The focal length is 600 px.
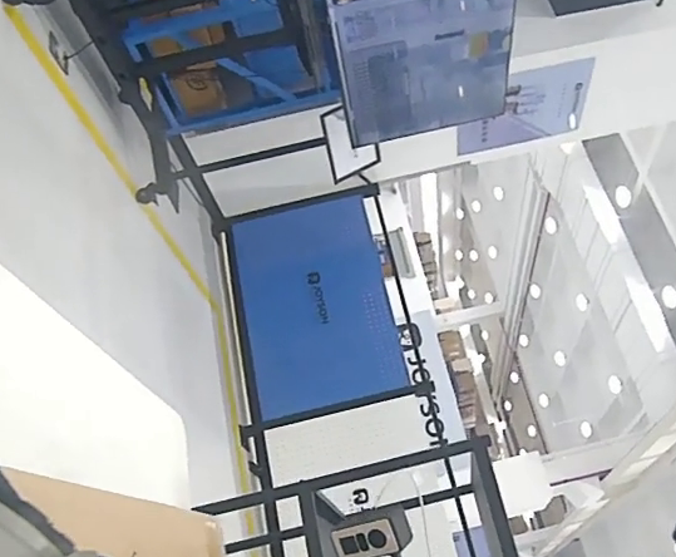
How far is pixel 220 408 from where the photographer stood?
3.38 m

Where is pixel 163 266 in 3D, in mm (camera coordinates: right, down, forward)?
(-848, -47, 3146)

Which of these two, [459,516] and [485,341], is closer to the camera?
[459,516]

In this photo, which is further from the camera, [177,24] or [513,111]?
[513,111]

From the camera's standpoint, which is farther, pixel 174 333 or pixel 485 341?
pixel 485 341

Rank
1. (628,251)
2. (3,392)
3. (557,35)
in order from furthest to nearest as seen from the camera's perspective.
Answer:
(628,251)
(557,35)
(3,392)

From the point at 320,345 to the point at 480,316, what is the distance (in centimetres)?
256.2

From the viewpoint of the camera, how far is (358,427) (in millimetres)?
3473

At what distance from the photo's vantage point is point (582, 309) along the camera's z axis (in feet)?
19.64

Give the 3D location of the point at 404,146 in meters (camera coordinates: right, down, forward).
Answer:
(0.412, -0.795, 3.881)

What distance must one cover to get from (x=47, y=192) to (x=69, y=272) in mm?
266

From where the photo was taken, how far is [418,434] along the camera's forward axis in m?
3.38

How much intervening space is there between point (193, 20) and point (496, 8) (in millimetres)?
1427

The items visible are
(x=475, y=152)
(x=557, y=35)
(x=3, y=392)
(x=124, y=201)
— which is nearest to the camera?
(x=3, y=392)

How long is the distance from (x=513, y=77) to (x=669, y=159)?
2256 mm

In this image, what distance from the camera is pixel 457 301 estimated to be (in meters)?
6.00

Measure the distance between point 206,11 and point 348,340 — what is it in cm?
184.9

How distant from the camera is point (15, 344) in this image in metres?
0.60

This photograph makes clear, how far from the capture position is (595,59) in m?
3.66

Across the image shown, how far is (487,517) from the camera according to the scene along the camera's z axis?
1063 mm

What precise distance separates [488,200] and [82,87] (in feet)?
13.51

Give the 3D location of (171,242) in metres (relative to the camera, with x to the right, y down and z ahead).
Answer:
(-0.864, -0.173, 3.376)

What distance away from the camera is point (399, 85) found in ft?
9.96
